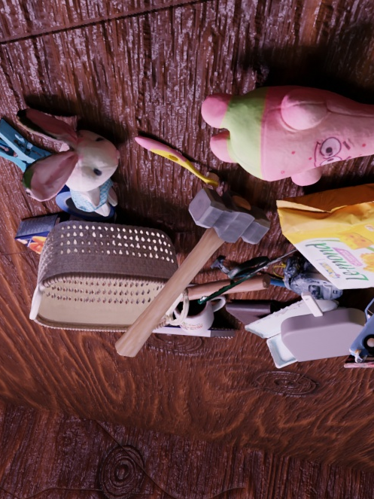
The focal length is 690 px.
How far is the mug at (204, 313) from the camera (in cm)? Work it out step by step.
Opposite edges: (215, 282), (191, 335)
Physical span parallel to the image plane ≈ 11.5 cm
Apparent span = √((215 - 191)² + (335 - 282)²) = 58 px
Distance = focal length · physical span / apparent span = 690 · 11.5 / 58 = 136.8 cm
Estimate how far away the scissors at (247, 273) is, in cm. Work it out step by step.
Opposite edges: (197, 301), (297, 250)
Physical span parallel to the image plane ≈ 17.5 cm
Apparent span = √((297 - 197)² + (301 - 250)²) = 112 px
Distance = focal length · physical span / apparent span = 690 · 17.5 / 112 = 107.8 cm
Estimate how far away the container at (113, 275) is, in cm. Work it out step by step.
Opposite edges: (38, 265), (178, 265)
Physical span parallel to the image plane ≈ 23.0 cm
Apparent span = 178 - 38 = 140 px
Distance = focal length · physical span / apparent span = 690 · 23.0 / 140 = 113.4 cm
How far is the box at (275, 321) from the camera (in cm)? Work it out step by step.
Opposite edges: (258, 336), (337, 301)
Physical span parallel to the image plane ≈ 17.0 cm
Apparent span = √((337 - 258)² + (336 - 301)²) = 86 px
Distance = focal length · physical span / apparent span = 690 · 17.0 / 86 = 136.4 cm
